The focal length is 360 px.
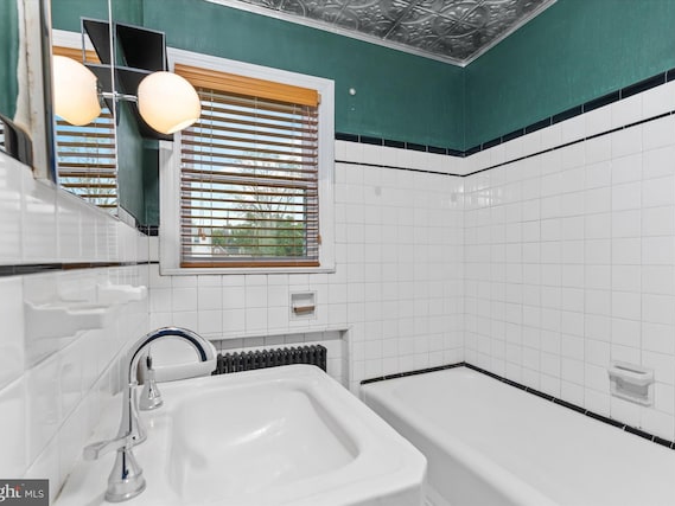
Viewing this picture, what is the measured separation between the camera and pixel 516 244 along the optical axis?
83.6 inches

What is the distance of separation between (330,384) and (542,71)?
2.00 meters

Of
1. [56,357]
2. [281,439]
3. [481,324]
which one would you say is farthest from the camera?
[481,324]

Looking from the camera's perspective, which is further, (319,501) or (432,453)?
(432,453)

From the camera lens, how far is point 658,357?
4.86 feet

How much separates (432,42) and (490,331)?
1.86 m

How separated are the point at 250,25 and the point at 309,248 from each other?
4.09ft

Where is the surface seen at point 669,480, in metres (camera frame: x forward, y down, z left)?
(1.33, 0.85, -1.24)

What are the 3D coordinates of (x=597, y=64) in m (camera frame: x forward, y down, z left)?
(1.71, -0.90, -1.24)

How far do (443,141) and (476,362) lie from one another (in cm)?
150

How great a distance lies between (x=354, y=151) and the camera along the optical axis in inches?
85.6

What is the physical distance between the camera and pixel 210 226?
191cm

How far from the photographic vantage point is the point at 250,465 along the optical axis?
102cm

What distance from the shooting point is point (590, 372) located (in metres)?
1.74

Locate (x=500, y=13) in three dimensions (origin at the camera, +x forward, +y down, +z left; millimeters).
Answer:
(1997, -1329, -902)

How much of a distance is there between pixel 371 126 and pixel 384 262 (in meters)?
0.85

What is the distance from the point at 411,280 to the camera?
231cm

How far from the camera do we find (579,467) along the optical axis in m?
1.58

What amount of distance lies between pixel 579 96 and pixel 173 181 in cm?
206

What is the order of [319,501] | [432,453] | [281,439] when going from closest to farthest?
[319,501]
[281,439]
[432,453]

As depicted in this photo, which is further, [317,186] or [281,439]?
[317,186]

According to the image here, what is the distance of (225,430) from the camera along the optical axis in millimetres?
1152

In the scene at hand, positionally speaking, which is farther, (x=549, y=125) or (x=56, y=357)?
(x=549, y=125)
